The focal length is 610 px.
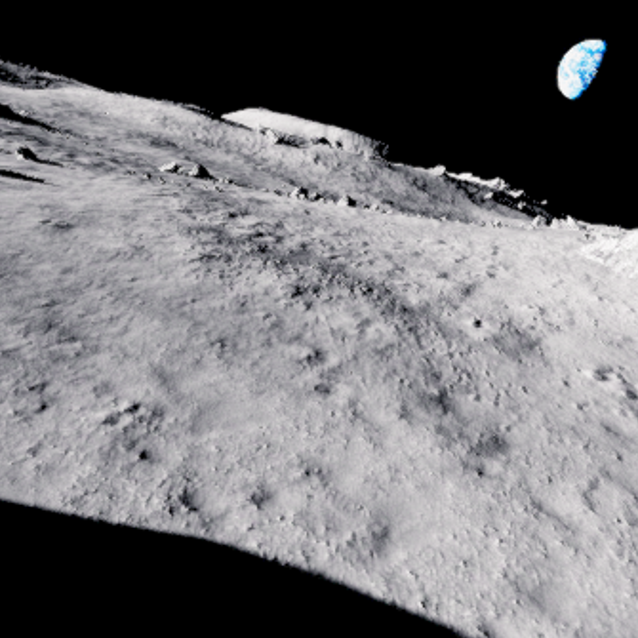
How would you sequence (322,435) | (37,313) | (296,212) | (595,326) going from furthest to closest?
(296,212), (595,326), (37,313), (322,435)

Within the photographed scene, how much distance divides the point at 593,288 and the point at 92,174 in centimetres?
2880

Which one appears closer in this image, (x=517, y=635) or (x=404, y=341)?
(x=517, y=635)

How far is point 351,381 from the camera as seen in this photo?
45.5 ft

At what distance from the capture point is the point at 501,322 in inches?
770

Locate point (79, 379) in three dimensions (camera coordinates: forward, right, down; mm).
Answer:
(12252, -4327, 1205)

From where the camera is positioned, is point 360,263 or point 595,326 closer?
point 595,326

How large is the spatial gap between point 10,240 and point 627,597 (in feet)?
58.4

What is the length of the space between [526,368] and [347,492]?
801 cm

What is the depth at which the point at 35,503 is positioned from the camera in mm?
8978

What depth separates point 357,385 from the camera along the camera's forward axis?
13.7 metres

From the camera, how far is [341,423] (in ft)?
39.4

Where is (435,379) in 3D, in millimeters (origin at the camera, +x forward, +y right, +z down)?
(14561, 2858, 1502)

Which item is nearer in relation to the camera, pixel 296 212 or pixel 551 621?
pixel 551 621

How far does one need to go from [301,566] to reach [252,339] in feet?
25.2

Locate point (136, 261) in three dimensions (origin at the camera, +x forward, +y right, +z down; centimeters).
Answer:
(1944, -516, -155)

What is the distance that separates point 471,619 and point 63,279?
13.3m

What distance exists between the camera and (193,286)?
18238mm

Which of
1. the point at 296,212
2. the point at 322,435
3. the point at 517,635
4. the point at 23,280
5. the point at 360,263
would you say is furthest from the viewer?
the point at 296,212

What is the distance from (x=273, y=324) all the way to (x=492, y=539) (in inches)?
356

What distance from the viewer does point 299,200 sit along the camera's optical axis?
172 ft

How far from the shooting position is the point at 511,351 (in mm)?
17042

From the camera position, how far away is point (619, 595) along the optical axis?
8072mm
